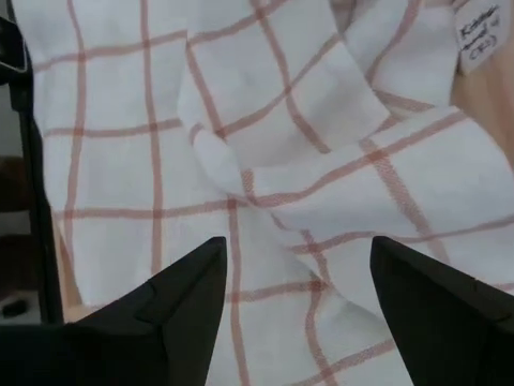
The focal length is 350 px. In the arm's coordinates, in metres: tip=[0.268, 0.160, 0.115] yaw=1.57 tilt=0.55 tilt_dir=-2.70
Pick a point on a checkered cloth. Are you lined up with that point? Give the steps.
Checkered cloth: pixel (247, 121)
Where the gripper would land: (335, 247)
Error right in the picture ≈ -0.058 m
Error up in the picture ≈ 0.085 m
Picture right, in the arm's axes = (cos(yaw), sin(yaw)) = (cos(1.57), sin(1.57)) = (0.001, 1.000)
Picture up, in the arm's axes = (-sin(yaw), cos(yaw)) = (-1.000, 0.001)
Move = error right × picture right + error up × picture up = -0.058 × (0.001, 1.000) + 0.085 × (-1.000, 0.001) = (-0.085, -0.058) m
Target = tip + move = (0.268, 0.160) + (-0.085, -0.058) = (0.183, 0.102) m
Distance to move = √((-0.085)² + (-0.058)²) = 0.103 m
Lined up (within 0.02 m)? 0.103 ≥ 0.02, so no
